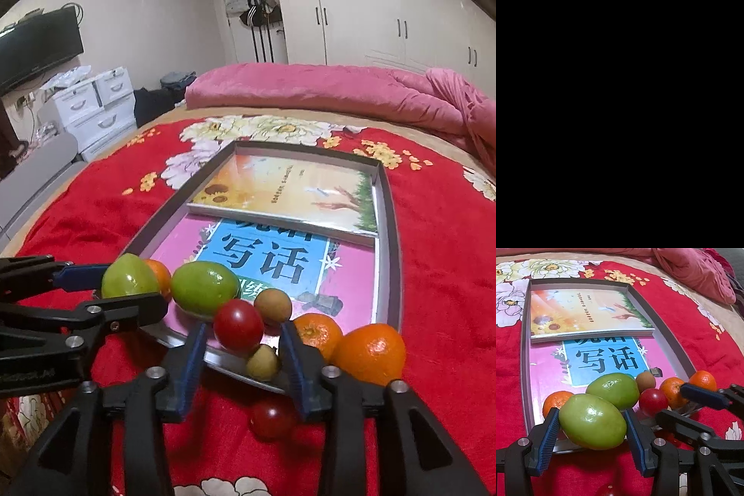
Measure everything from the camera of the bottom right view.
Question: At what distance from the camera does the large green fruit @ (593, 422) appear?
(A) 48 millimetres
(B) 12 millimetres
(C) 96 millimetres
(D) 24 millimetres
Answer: C

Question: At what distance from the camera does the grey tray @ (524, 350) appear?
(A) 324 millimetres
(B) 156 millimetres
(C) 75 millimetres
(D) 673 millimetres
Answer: B

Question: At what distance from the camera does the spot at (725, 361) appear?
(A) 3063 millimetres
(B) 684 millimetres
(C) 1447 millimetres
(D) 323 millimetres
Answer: D

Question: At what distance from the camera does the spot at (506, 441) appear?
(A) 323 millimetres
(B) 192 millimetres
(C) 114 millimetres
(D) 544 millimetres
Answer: C

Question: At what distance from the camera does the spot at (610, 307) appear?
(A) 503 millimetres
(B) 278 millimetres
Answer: B

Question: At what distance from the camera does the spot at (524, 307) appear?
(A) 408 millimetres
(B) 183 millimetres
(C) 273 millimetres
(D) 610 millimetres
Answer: B

